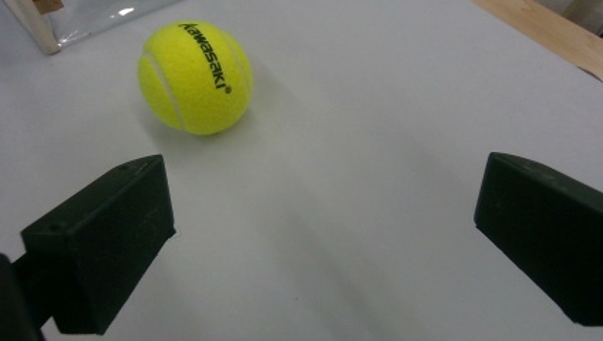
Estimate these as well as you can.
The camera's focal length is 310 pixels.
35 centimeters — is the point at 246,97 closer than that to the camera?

yes

